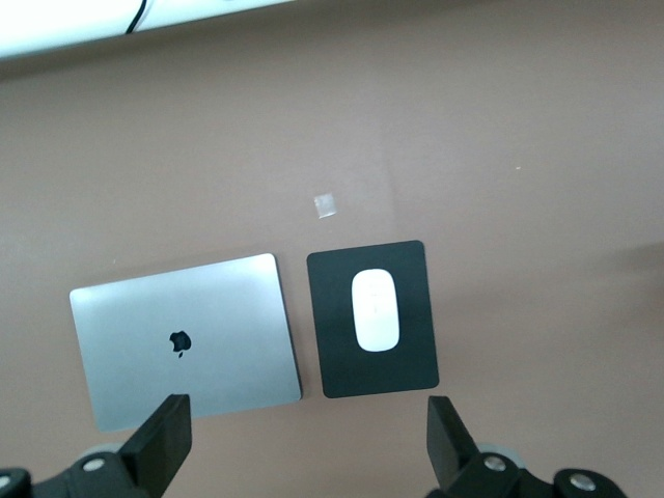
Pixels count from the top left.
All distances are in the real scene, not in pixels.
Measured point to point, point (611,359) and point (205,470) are 592 mm apart.
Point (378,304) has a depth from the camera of 555 mm.
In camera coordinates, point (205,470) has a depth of 582 mm.
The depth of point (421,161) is 543 mm.
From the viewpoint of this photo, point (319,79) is 545 mm away.
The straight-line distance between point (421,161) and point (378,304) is 204 mm.
